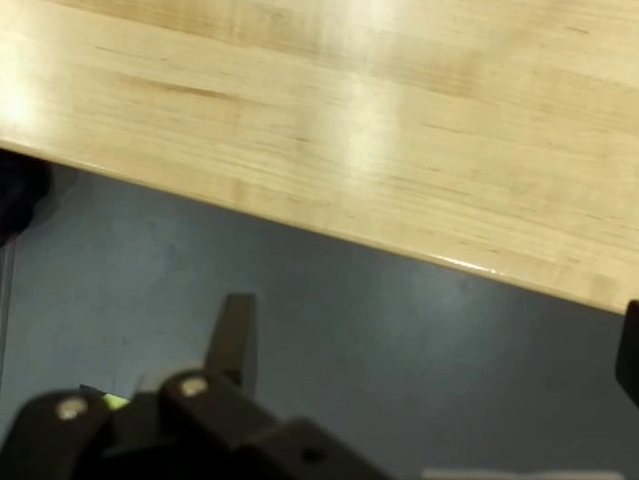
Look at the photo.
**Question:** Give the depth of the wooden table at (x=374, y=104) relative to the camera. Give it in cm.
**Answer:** 38.6 cm.

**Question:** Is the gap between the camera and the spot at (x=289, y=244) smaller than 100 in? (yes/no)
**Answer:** Yes.

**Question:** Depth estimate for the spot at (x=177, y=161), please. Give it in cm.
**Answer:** 42.0 cm.

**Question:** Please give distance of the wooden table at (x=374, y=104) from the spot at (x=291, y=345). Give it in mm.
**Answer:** 1187 mm.

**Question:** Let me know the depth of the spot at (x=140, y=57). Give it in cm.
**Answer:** 40.7 cm.

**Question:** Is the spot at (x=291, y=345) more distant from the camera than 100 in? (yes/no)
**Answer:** No.

